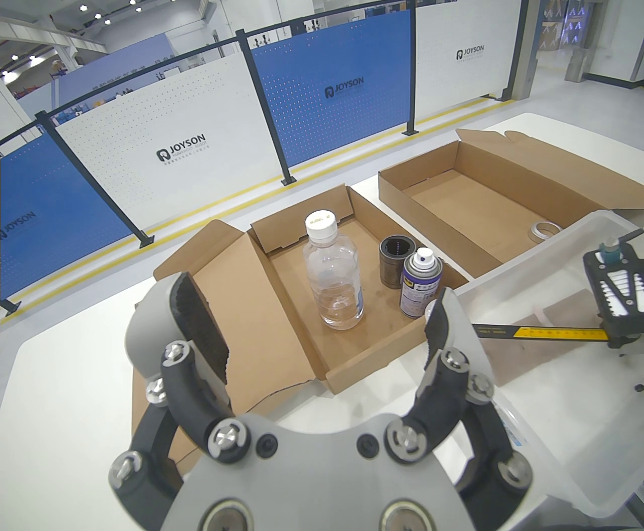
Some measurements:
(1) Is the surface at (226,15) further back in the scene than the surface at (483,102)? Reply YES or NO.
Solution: NO
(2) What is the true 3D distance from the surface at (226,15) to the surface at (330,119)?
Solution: 4.3 feet
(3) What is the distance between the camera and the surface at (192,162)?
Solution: 6.7 feet
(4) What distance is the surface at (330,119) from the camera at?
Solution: 7.4 feet
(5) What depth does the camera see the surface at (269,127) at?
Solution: 6.8 feet
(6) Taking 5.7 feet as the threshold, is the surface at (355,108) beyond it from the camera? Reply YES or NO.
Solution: YES
